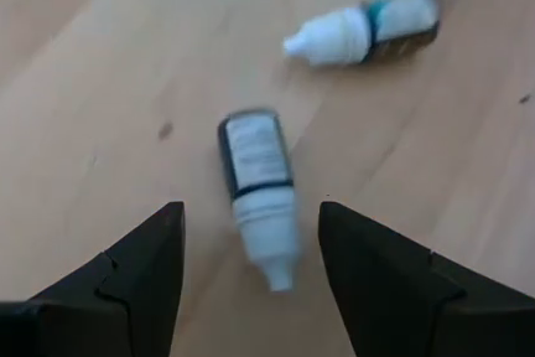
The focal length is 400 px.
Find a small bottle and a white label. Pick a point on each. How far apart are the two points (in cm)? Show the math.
Small bottle: pixel (258, 174), depth ~ 11.0 cm
White label: pixel (253, 134), depth ~ 11.4 cm
Gap in the image plane ~ 1.1 cm
Depth gap = 11.4 - 11.0 = 0.4 cm
Total distance = sqrt(gap in the image plane**2 + depth gap**2) = sqrt(1.1**2 + 0.4**2) = 1.2 cm
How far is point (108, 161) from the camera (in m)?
0.13
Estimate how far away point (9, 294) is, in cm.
11.5
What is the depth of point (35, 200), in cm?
12.5
